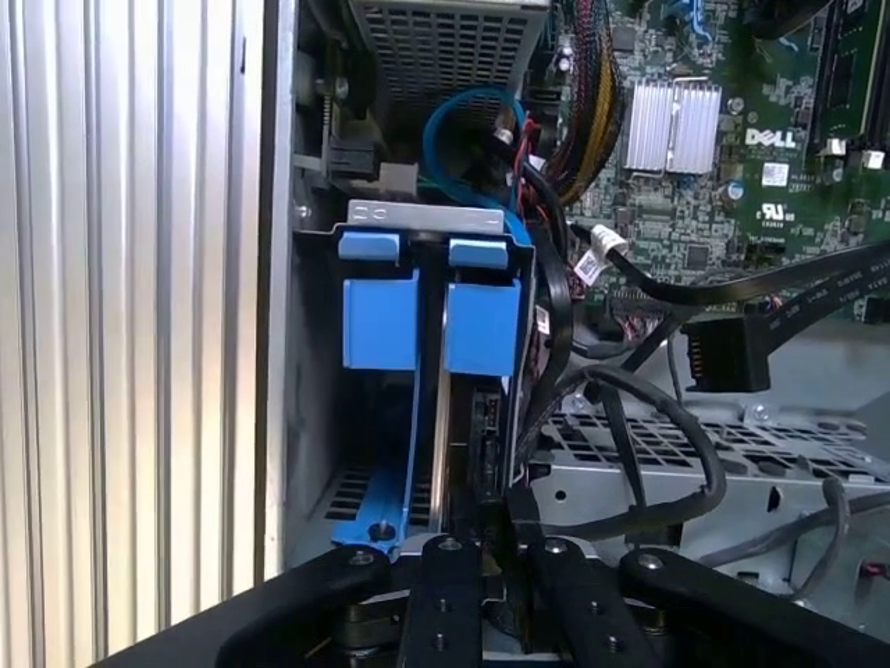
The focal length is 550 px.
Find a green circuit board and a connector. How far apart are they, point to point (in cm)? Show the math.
Green circuit board: pixel (808, 205), depth ≈ 28.6 cm
Connector: pixel (727, 347), depth ≈ 10.2 cm
Offset across the image ≈ 15.6 cm
Depth offset = 28.6 − 10.2 = 18.4 cm
Distance = √(offset across the image² + depth offset²) = √(15.6² + 18.4²) = 24.1 cm
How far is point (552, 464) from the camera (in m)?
0.226
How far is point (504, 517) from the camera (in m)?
0.149
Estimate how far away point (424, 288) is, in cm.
16.5
